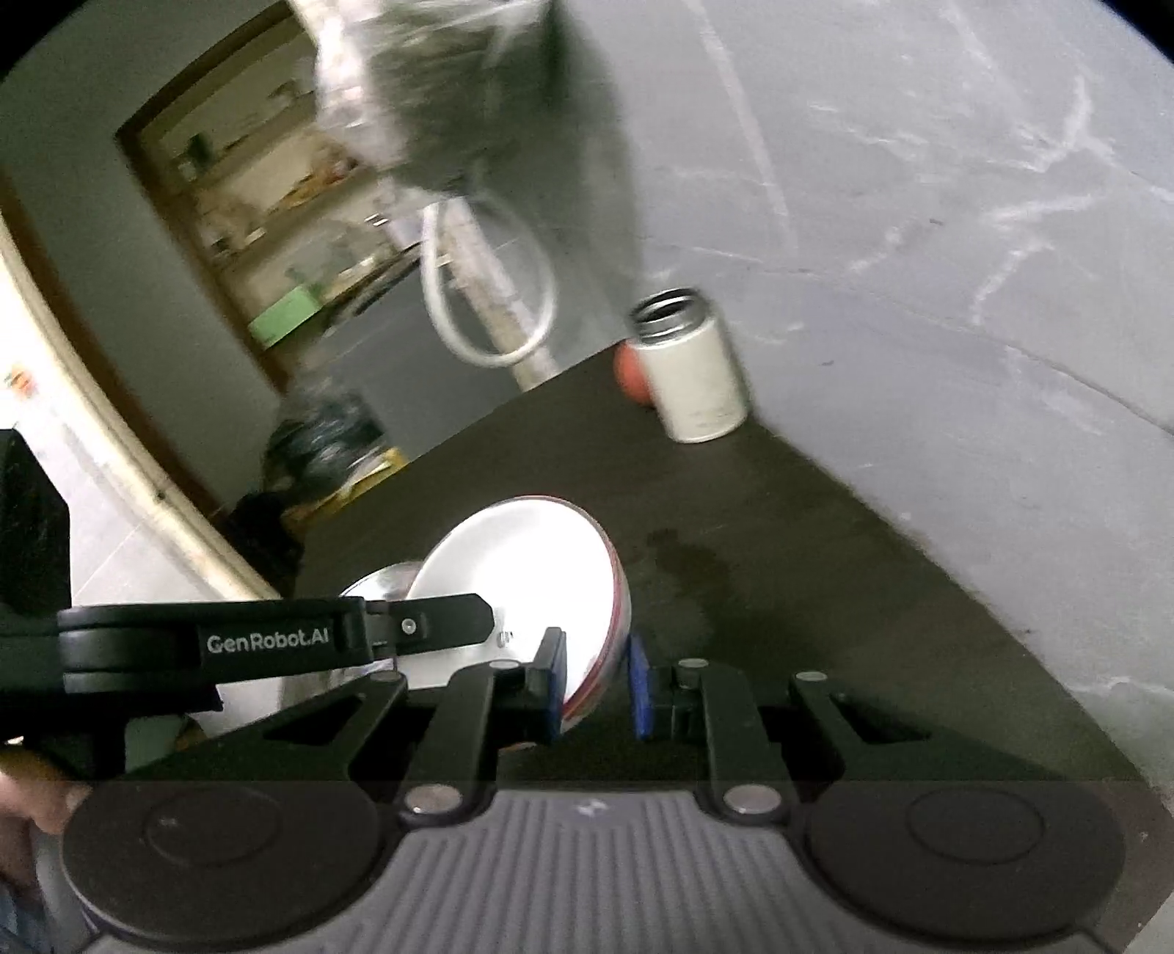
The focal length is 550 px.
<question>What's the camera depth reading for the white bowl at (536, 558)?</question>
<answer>17.3 cm, roughly.</answer>
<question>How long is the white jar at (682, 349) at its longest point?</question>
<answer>About 11.6 cm, I think.</answer>
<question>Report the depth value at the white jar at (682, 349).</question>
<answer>Roughly 36.1 cm from the viewpoint.</answer>
